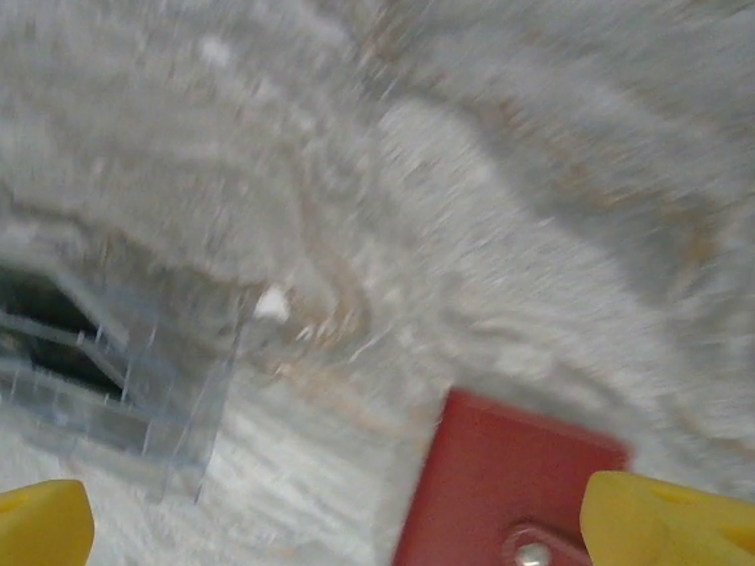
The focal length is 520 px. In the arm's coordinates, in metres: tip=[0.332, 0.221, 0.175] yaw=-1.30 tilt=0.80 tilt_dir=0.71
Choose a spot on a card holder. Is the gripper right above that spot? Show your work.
Card holder: at (503, 504)
Where the gripper would land: (472, 466)
Offset right in the picture ~ 0.012 m
Offset up in the picture ~ -0.015 m
Picture right, in the arm's axes = (cos(yaw), sin(yaw)) = (cos(-1.30), sin(-1.30)) = (0.267, -0.964)
Picture up, in the arm's axes = (-sin(yaw), cos(yaw)) = (0.964, 0.267)
Move = offset right * picture right + offset up * picture up = 0.012 * (0.267, -0.964) + (-0.015) * (0.964, 0.267) = (-0.011, -0.016) m
Goal = tip + move = (0.332, 0.221) + (-0.011, -0.016) = (0.321, 0.205) m
Length of the move = sqrt((-0.011)**2 + (-0.016)**2) = 0.019 m
Lined up (within 0.02 m)? 0.019 < 0.02, so yes
